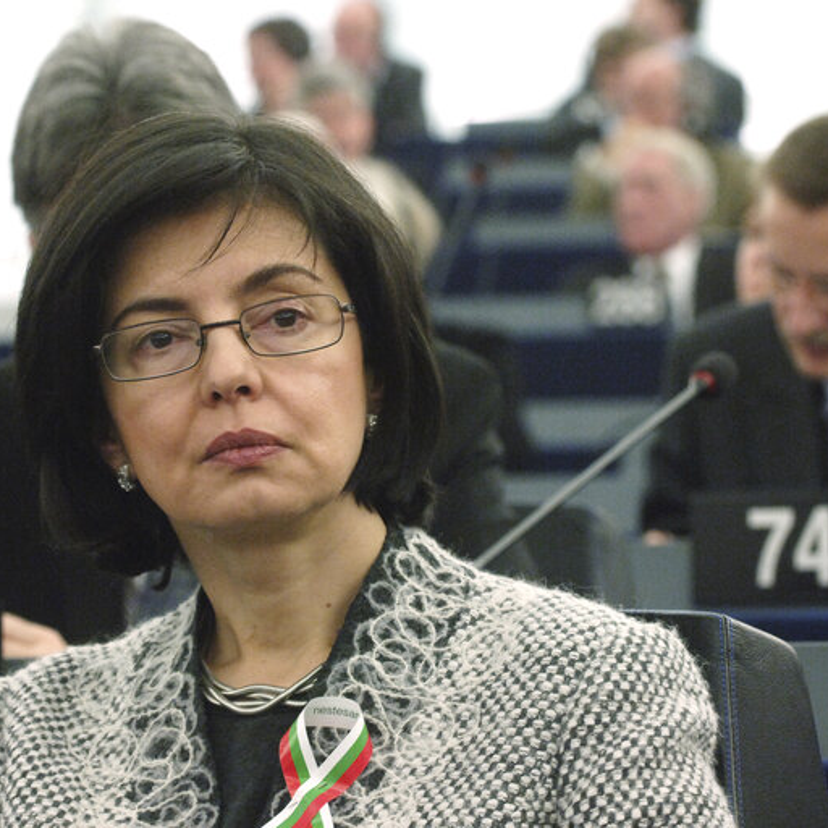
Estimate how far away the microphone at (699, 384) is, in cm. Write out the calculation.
Edge pixels: (475, 559), (736, 364)
Actual span across the line of sight ≈ 39.9 cm
Span in the image = √((736 - 475)² + (559 - 364)²) = 326 px
Focal length ≈ 3650 px
Distance from the camera = focal length · actual span / span in the image = 3650 · 39.9 / 326 = 446.7 cm
